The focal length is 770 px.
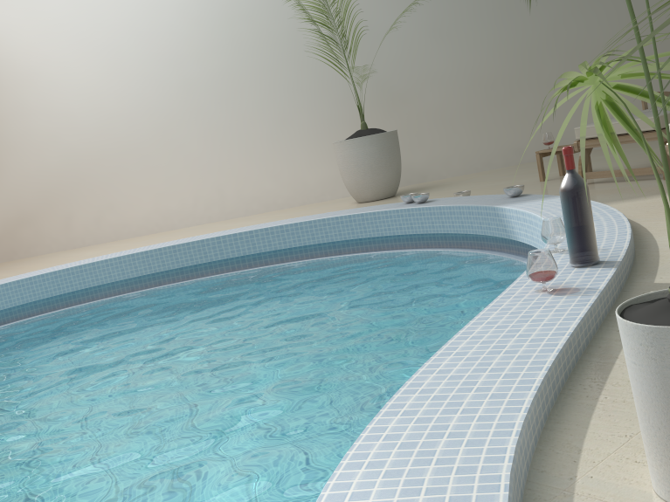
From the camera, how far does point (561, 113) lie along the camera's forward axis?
8.46 meters

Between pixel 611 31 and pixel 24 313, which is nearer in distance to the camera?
pixel 24 313

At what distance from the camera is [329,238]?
6300 millimetres

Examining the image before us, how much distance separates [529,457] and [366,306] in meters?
2.81

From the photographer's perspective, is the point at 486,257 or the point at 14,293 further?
the point at 14,293

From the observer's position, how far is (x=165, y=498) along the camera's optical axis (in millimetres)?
2354

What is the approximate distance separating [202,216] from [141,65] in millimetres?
1827

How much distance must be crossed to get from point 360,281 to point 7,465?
8.78ft

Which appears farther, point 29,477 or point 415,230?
point 415,230

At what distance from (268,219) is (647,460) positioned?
6748 millimetres

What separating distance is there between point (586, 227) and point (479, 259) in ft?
7.54

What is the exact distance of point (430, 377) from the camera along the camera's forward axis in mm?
1946

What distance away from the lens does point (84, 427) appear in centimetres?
320

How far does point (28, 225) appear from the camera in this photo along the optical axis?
9.11m

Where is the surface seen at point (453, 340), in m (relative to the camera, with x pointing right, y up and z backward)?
(0.34, -0.26, -2.23)

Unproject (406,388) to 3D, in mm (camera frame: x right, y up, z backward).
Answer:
(176, -337, -1903)

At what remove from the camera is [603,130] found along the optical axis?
1.64 m

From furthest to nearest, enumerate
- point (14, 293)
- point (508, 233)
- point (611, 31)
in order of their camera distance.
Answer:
1. point (611, 31)
2. point (14, 293)
3. point (508, 233)

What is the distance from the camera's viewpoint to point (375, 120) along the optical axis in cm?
862

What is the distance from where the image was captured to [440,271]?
16.1 feet

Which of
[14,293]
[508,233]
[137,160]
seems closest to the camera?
[508,233]

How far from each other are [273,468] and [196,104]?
6875 millimetres

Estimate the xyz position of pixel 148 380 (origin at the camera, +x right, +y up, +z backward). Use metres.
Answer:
(-0.90, -0.62, -3.73)
